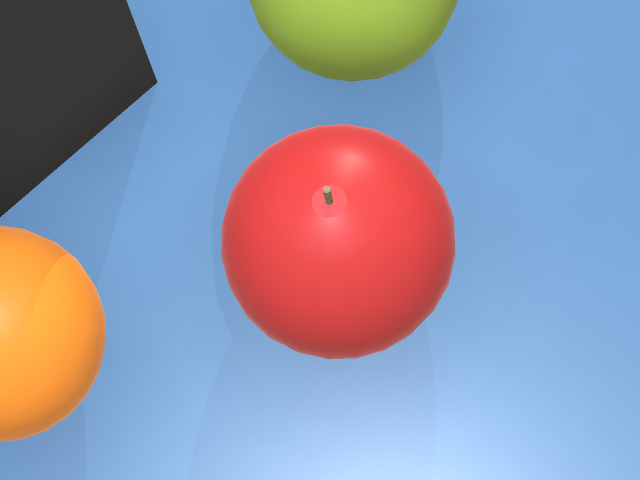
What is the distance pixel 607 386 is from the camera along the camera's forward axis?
0.690 metres

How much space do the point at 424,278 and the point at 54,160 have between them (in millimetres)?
161

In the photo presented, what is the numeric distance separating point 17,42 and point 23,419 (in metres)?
0.126

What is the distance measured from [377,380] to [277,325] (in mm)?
57

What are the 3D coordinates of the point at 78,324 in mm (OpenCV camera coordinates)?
(-81, 28, 660)

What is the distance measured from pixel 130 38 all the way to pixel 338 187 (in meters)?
0.112

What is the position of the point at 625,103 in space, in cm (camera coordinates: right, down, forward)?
(11.3, -5.0, 72.8)

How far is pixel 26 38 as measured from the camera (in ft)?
2.154

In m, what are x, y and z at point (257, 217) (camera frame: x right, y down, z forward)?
(-0.021, -0.007, 0.651)

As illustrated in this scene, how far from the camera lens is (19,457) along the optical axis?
700 millimetres

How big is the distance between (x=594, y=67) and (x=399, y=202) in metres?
0.127

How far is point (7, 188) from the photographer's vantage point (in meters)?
0.722

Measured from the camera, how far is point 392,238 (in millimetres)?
644

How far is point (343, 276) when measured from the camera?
2.103ft

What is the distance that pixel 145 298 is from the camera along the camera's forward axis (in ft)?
2.353

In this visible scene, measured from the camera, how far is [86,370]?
667 mm

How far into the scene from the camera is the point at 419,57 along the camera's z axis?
0.716 metres

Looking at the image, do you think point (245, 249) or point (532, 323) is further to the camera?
point (532, 323)

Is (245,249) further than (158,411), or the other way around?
(158,411)

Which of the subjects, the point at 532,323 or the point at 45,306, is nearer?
the point at 45,306

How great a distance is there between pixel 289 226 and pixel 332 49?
0.081 meters
